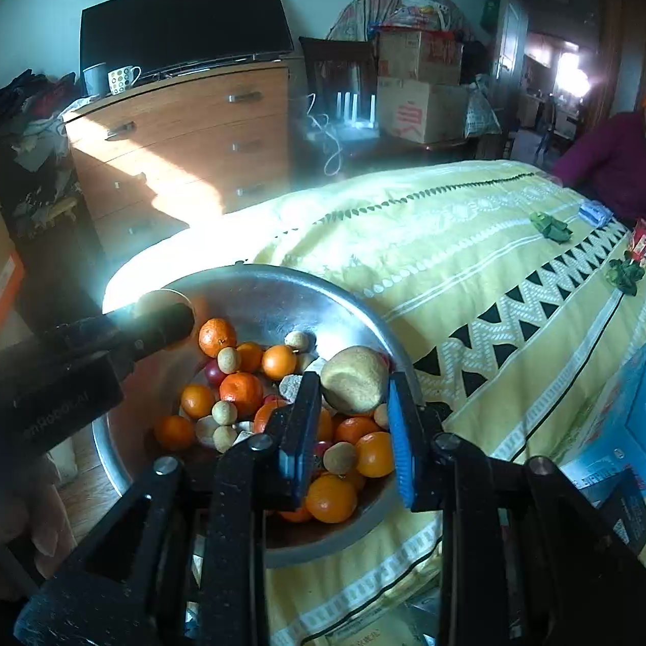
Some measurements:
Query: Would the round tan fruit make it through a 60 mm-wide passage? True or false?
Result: true
